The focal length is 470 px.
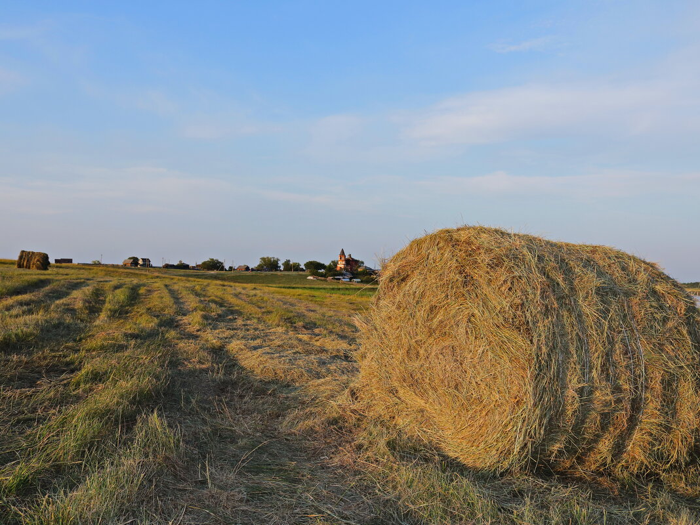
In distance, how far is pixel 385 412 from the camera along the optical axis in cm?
595

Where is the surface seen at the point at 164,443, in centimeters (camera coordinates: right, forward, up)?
(-167, 426, -163)

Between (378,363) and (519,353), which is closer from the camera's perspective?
(519,353)

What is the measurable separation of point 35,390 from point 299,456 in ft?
11.0

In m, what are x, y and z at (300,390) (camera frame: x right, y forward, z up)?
(-0.70, 6.77, -1.83)

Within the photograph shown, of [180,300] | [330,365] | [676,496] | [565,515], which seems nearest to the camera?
[565,515]

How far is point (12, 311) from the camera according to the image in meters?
10.2

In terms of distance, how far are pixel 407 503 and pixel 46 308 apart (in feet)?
36.3

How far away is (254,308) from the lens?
16.0 metres

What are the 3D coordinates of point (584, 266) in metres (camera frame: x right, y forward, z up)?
(2.44, 4.92, -0.04)

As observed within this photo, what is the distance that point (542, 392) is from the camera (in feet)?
14.0

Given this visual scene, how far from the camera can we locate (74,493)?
3.24m

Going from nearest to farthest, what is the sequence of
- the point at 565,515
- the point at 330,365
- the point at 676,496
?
the point at 565,515 → the point at 676,496 → the point at 330,365

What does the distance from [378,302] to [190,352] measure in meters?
3.99

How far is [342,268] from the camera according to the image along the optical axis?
5222 cm

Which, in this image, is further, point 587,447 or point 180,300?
point 180,300

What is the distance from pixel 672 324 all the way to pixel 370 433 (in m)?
3.25

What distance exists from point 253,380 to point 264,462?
112 inches

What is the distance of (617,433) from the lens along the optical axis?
4.47 metres

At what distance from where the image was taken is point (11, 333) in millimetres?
7410

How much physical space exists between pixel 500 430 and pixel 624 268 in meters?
2.31

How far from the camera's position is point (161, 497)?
3.52m

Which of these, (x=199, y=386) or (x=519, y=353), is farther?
(x=199, y=386)
